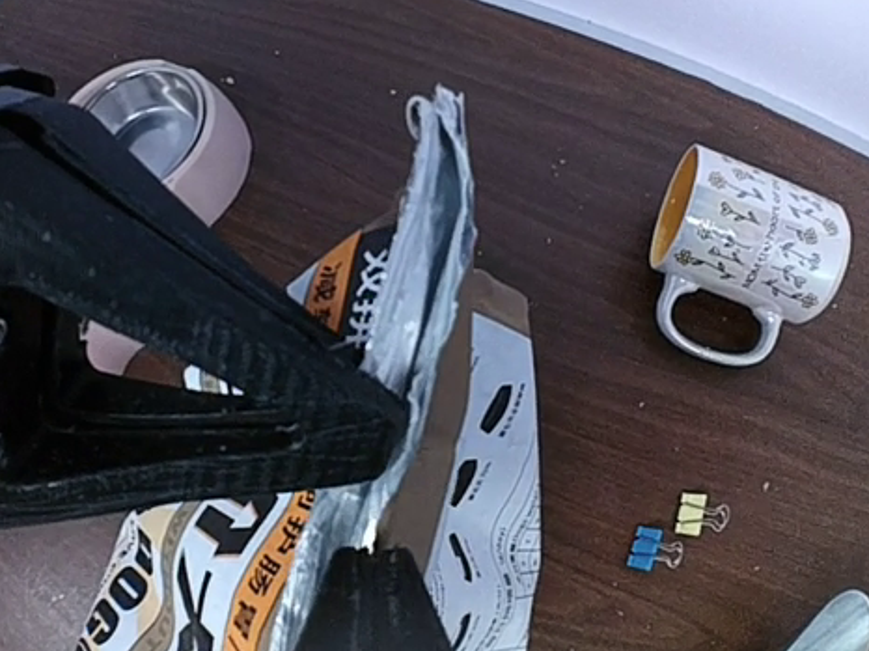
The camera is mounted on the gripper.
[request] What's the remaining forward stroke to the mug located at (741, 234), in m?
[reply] 0.242
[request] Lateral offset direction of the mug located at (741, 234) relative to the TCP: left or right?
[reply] right
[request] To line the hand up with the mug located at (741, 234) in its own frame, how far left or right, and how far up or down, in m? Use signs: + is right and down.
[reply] 0.223, 0.046
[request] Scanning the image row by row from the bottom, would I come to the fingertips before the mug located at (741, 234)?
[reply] yes
